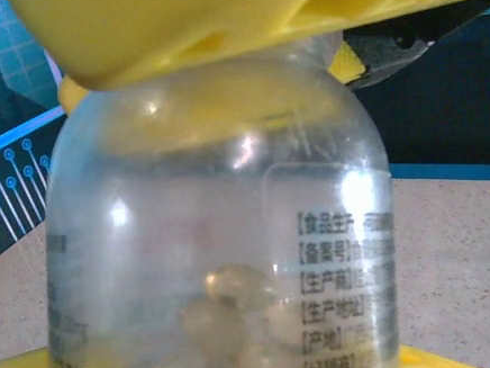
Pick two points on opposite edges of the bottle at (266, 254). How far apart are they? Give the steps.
True size: about 4.9 cm
Opposite edges: (47, 258), (392, 252)
Size in the image = sqrt((392 - 47)^2 + (258 - 252)^2) = 345 px
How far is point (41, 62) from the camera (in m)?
0.715
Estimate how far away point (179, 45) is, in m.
0.039
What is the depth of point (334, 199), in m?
0.057
